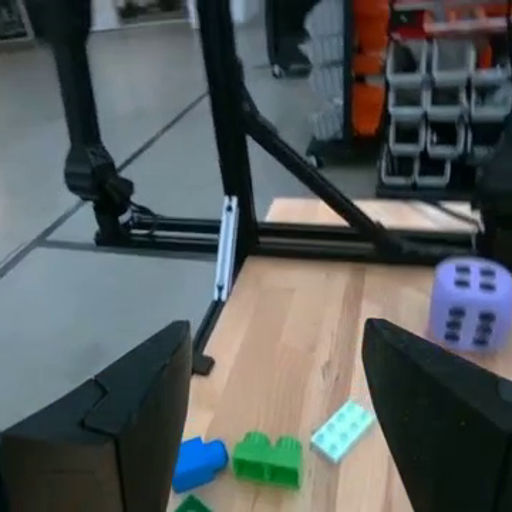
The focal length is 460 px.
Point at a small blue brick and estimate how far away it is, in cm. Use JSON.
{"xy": [202, 462], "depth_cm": 42.6}
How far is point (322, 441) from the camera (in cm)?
44.7
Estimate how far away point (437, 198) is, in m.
2.093
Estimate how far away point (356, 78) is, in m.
2.505
